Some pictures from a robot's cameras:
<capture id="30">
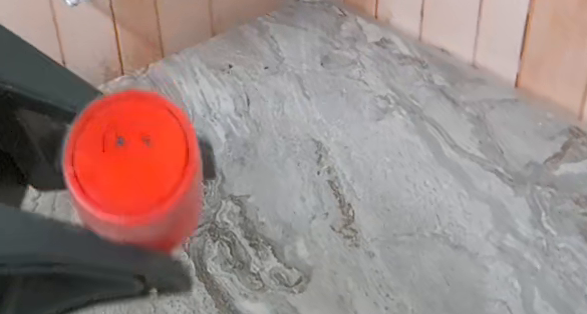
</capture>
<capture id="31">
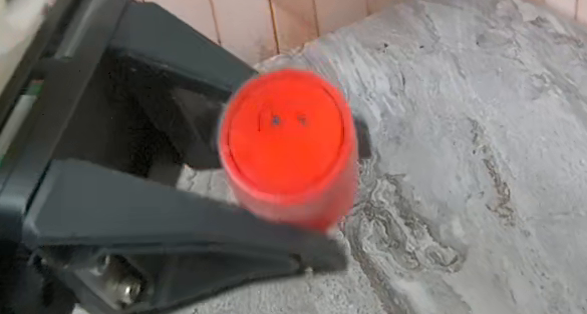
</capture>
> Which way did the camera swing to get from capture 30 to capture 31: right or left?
left
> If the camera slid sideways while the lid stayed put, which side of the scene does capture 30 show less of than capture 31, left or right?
left
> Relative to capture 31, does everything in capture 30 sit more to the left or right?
left
